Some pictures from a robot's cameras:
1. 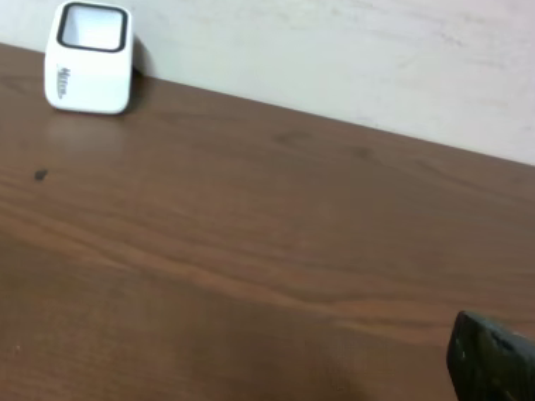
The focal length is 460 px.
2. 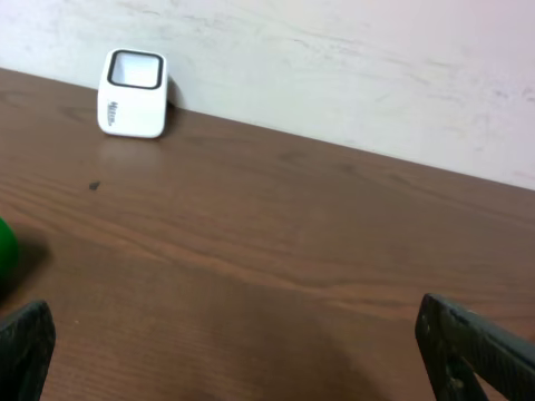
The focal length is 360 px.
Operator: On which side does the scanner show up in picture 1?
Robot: left
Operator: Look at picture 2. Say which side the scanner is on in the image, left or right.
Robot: left
